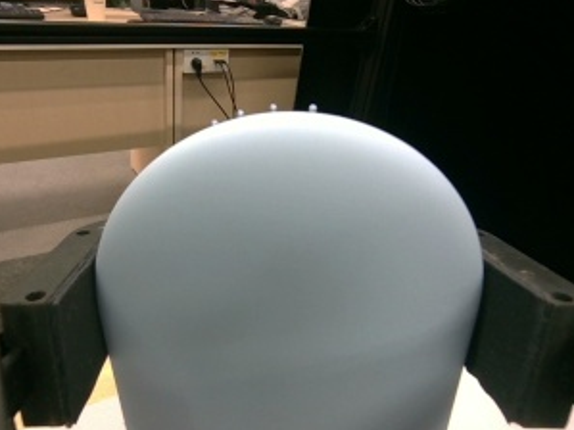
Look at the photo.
<question>I need the actual distance from the spot at 419,71 to the dome located at 285,273, not the on-screen one.</question>
<answer>about 125.7 centimetres</answer>
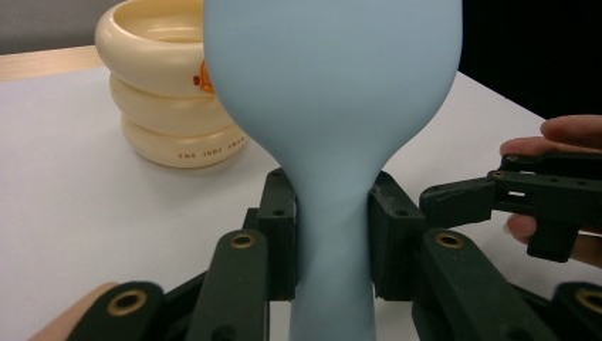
<question>I need the actual distance from the spot at 195,36 to the cream cup located at 163,107, not the on-screen one.</question>
<answer>about 8.6 centimetres</answer>
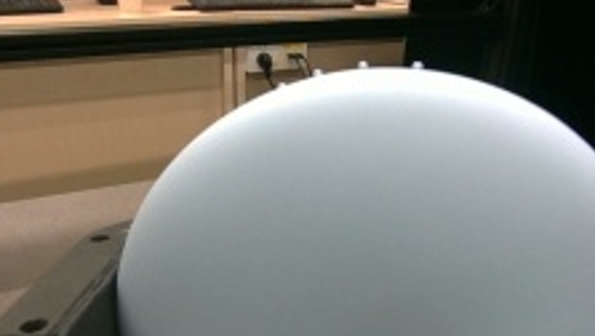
<question>I need the actual distance from the blue dome located at 385,292 to the spot at 172,12, not the on-screen one.</question>
<answer>about 150.1 centimetres</answer>
